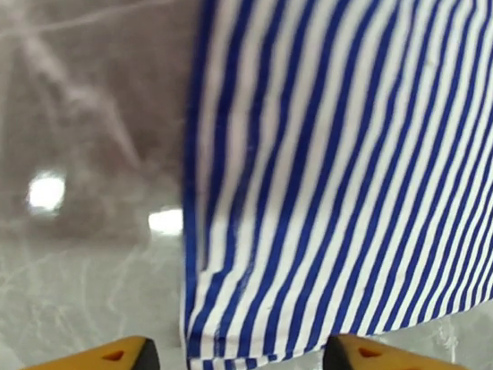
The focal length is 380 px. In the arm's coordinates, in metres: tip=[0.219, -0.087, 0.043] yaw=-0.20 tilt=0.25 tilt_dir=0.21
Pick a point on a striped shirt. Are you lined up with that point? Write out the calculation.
Striped shirt: at (395, 109)
Spot straight below the gripper: (224, 269)
Error right in the image ≈ 0.060 m
Error up in the image ≈ 0.052 m
Image right, in the arm's axes = (cos(yaw), sin(yaw)) = (cos(-0.20), sin(-0.20)) = (0.980, -0.199)
Image up, in the arm's axes = (-sin(yaw), cos(yaw)) = (0.199, 0.980)
Move = error right × image right + error up × image up = 0.060 × (0.980, -0.199) + 0.052 × (0.199, 0.980) = (0.069, 0.039) m
Target = tip + move = (0.219, -0.087) + (0.069, 0.039) = (0.288, -0.048) m
Length of the move = √(0.069² + 0.039²) = 0.079 m
Lined up (within 0.02 m)? 0.079 ≥ 0.02, so no
